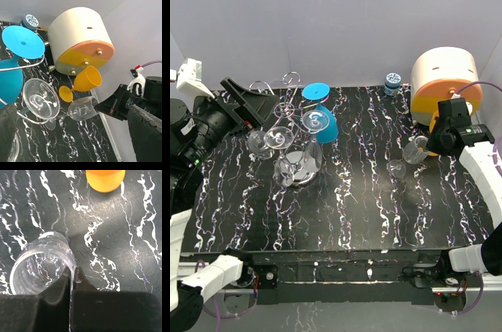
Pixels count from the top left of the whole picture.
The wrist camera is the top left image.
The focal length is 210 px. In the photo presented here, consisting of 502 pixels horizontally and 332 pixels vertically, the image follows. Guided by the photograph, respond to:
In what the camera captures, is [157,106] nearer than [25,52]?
No

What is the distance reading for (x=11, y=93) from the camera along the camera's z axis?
39.8 centimetres

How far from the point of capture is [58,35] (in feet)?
2.581

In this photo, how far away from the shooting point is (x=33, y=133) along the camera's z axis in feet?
2.184

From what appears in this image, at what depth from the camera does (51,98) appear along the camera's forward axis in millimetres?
326

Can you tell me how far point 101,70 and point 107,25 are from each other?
8.92 inches

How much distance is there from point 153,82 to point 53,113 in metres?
0.302

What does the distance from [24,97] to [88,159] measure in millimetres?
570

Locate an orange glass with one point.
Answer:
(86, 80)

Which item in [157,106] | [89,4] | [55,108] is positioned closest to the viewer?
[55,108]

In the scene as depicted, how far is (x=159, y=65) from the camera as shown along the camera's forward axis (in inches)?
33.30

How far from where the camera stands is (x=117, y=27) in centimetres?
98.9

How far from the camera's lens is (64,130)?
2.506 ft

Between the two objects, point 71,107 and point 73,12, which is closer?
point 71,107

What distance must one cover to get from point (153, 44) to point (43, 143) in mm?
585

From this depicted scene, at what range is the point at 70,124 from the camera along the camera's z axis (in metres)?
0.799

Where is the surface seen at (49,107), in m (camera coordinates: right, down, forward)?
(-0.049, 0.040, 0.315)

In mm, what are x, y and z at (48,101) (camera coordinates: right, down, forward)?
(-50, 32, 321)
